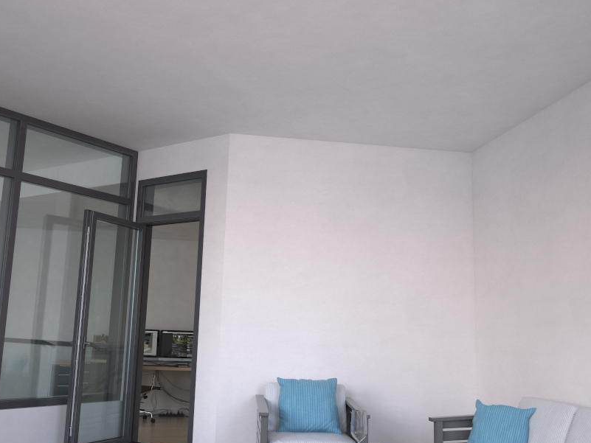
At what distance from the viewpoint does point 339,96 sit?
4.86 m

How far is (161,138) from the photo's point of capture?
6.02 metres

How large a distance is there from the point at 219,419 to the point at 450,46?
3416mm

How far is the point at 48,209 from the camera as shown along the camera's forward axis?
5.61 m

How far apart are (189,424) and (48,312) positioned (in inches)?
60.3

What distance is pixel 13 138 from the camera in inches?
212

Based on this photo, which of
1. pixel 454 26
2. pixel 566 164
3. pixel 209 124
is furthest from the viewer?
pixel 209 124

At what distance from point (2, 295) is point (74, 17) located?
2.51 meters

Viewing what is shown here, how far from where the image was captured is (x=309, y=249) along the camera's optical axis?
5774mm

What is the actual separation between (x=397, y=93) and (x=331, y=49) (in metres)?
0.87

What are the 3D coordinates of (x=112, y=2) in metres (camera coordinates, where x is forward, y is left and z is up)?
(3.56, 1.00, 1.20)

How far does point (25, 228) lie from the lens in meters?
5.41

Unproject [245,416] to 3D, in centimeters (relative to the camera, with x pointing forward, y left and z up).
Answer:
(544, 42, -162)

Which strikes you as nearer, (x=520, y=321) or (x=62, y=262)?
(x=520, y=321)

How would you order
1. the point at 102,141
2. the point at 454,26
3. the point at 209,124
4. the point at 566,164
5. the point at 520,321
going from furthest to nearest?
the point at 102,141, the point at 209,124, the point at 520,321, the point at 566,164, the point at 454,26

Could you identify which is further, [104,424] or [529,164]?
[104,424]

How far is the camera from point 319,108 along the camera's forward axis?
514cm

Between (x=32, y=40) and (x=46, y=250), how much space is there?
83.2 inches

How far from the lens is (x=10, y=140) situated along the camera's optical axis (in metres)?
5.36

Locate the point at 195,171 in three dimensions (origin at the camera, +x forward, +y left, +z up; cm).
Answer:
(599, 92, 46)

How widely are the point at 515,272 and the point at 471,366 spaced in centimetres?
107

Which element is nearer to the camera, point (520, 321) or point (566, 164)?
point (566, 164)

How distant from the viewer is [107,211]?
20.1ft
